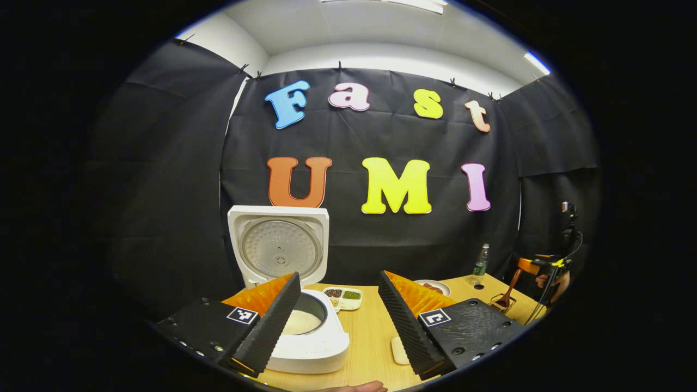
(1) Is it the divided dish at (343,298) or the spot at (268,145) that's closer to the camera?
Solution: divided dish at (343,298)
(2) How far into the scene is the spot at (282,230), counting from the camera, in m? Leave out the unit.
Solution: 0.347
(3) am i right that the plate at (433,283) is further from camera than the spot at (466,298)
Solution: Yes
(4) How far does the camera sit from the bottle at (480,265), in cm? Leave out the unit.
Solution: 53.0
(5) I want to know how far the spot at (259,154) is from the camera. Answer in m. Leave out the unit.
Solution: 0.772
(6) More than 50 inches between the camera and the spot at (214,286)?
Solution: No
